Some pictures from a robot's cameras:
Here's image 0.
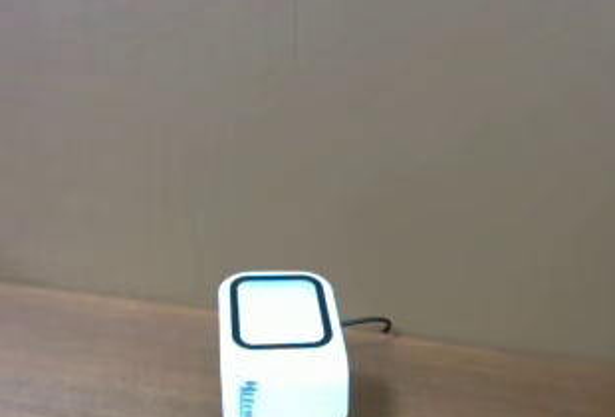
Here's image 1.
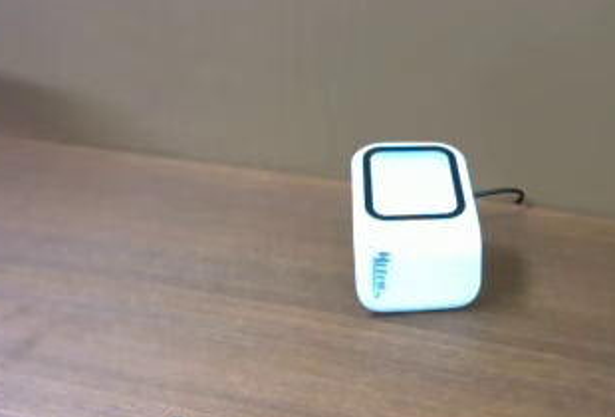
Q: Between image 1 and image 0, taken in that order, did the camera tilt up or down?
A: Up.
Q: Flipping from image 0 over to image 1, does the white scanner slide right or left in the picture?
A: Right.
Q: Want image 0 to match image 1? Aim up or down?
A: Down.
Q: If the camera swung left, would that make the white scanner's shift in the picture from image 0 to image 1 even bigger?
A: Yes.
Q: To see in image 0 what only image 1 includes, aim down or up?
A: Down.
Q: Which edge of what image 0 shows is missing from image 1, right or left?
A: Right.
